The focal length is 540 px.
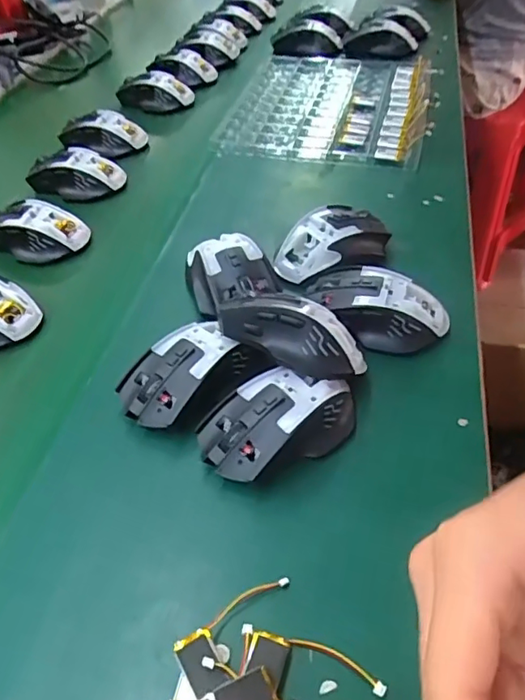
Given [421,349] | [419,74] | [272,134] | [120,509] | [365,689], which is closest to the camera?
[365,689]

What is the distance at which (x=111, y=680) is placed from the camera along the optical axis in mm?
287

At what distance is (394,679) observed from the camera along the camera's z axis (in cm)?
27.8

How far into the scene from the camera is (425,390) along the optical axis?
0.41m

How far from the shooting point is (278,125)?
0.72 m

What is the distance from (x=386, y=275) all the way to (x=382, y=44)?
61.1 centimetres

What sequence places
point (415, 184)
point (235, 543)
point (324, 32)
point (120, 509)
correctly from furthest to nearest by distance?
point (324, 32) → point (415, 184) → point (120, 509) → point (235, 543)

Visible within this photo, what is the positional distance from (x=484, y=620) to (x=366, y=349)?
0.931 feet

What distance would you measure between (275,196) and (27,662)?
1.575 feet

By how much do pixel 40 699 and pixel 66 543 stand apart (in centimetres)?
8.7

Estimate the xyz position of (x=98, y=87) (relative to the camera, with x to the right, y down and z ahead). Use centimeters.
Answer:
(-30.4, -48.7, 100.9)

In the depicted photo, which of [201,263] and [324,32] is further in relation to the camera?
[324,32]

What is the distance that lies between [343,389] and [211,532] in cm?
13.5

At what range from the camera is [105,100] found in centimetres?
104.4

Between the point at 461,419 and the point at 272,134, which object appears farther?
the point at 272,134

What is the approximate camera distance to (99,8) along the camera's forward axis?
1211 mm

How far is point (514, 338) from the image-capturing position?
1506 millimetres

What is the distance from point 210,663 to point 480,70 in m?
1.39

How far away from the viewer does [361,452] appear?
375 mm

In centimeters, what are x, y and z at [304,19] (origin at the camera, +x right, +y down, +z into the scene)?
(7.1, -56.4, 92.8)

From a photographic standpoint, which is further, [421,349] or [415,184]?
[415,184]

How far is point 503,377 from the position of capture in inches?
37.33

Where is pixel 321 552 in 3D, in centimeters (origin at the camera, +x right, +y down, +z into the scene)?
(3.5, 12.0, 32.3)
